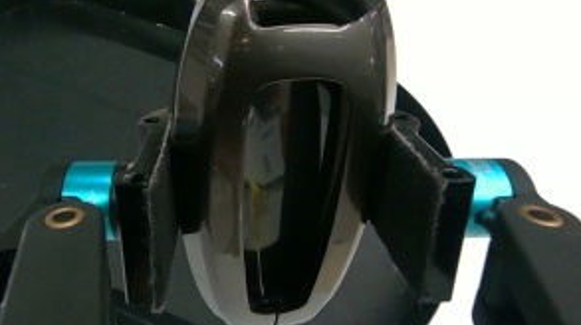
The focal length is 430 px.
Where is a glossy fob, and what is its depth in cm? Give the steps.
Location: (284, 104)
Edge pixels: (171, 136), (379, 172)
Size in pixels = √((379 - 171)² + (172 - 136)²) = 211 px
Actual size ≈ 4.3 cm
Distance from the camera = focal length · actual size / size in pixels = 430 · 4.3 / 211 = 8.8 cm
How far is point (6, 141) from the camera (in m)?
0.24
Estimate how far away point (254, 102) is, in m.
0.08
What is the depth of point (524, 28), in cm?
27.0
